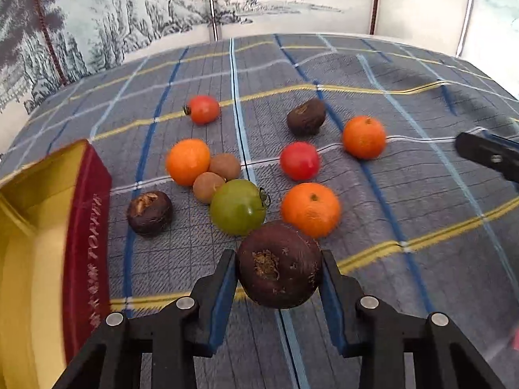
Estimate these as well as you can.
Would the dark brown fruit at (278, 258) go between two walls 0.05 meters apart? Answer yes or no. Answer: Yes
I'd like the distance from the camera to the dark brown fruit at (278, 258). [m] Number only. Answer: 0.099
